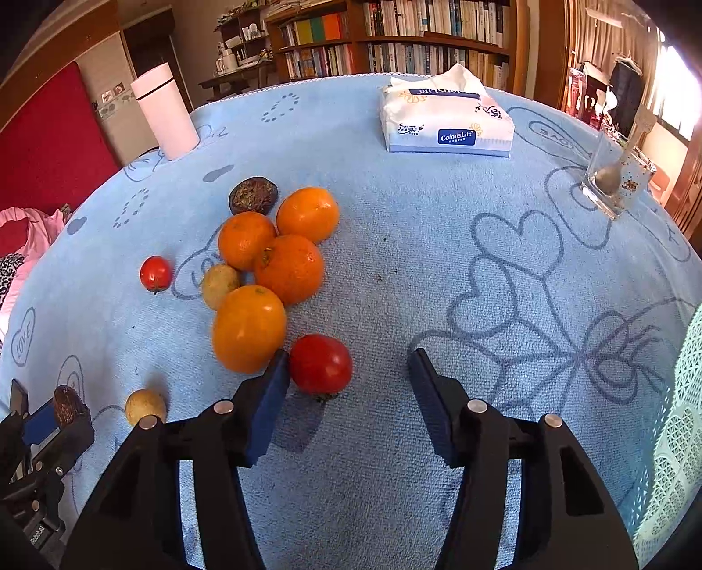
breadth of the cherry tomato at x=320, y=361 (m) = 0.03
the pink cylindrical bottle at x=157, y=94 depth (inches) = 9
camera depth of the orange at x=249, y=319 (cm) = 11
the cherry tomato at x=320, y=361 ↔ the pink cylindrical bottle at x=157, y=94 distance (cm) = 41
